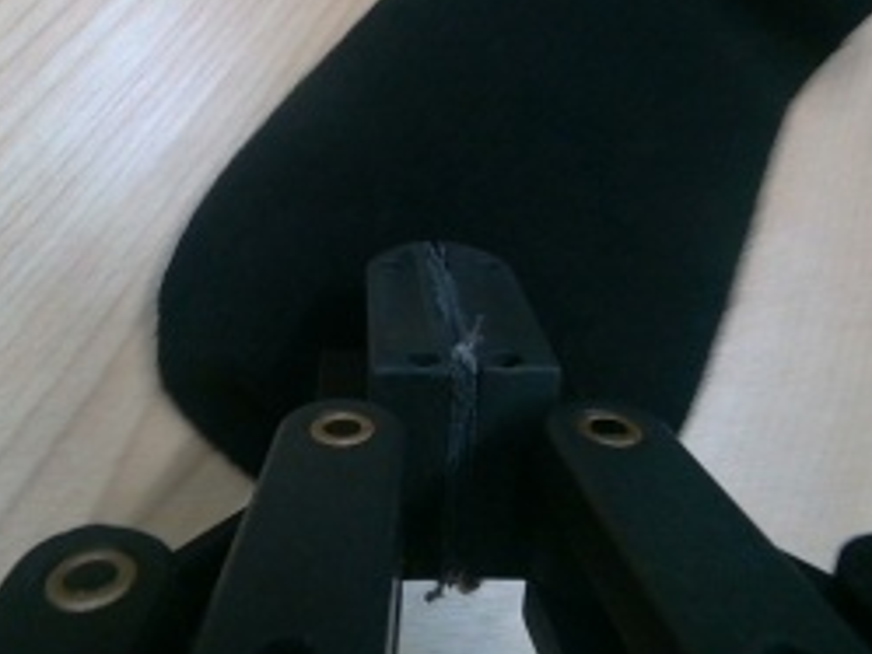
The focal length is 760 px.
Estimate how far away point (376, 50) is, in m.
0.14
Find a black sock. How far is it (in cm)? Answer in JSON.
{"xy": [534, 117], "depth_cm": 14.3}
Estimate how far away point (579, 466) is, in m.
0.07
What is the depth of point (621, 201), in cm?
14.0
